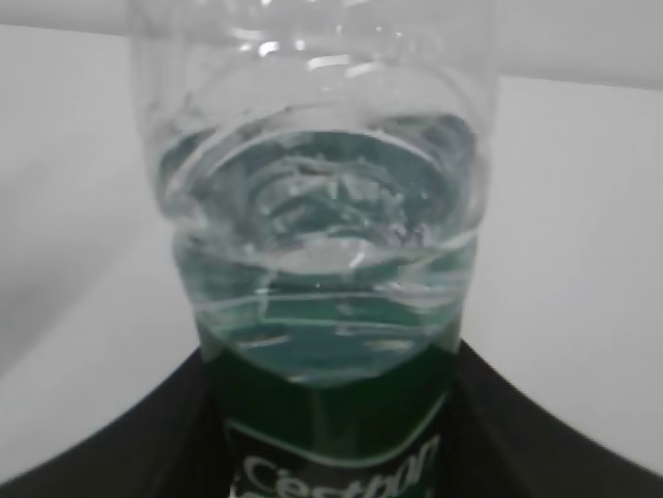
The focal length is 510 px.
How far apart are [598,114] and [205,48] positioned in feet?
1.034

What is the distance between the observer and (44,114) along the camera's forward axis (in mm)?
453

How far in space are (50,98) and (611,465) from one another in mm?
530

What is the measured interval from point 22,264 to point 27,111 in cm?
21.8

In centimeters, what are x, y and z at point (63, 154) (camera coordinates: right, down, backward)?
(-21.1, -6.0, -40.0)

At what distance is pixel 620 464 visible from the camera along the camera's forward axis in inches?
2.55

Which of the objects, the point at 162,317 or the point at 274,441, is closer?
the point at 274,441

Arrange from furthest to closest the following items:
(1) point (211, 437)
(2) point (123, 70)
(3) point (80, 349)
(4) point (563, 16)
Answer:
(2) point (123, 70)
(4) point (563, 16)
(3) point (80, 349)
(1) point (211, 437)

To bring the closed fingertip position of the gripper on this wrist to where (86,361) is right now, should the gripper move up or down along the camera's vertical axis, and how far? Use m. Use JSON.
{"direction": "down", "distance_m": 0.038}

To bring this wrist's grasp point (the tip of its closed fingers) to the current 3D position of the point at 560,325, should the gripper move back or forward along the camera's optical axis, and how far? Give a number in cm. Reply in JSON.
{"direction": "forward", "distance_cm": 12.3}

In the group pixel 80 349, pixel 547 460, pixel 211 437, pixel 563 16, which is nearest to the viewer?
pixel 547 460

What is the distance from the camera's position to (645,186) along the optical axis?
0.322 m

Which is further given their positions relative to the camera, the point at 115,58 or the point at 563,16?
the point at 115,58

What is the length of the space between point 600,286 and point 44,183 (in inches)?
14.45

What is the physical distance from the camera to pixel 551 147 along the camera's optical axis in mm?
363

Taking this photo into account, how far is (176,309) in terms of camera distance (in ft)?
0.883

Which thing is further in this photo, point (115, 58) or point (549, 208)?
point (115, 58)

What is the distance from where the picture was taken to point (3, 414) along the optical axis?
0.227 m

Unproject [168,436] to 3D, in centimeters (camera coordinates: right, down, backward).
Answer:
(-2.3, 2.9, -7.3)

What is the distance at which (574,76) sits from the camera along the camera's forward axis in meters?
0.433

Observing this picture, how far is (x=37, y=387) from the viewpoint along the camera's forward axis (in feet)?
0.778

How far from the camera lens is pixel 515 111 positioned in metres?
0.406

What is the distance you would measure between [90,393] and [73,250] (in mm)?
112

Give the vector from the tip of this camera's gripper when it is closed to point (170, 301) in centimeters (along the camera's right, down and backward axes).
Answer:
(-8.7, 1.3, -15.3)

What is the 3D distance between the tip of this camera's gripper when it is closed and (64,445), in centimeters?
15.8

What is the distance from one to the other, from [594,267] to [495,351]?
0.270ft

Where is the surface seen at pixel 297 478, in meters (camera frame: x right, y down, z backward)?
(-0.006, 0.039, -0.080)
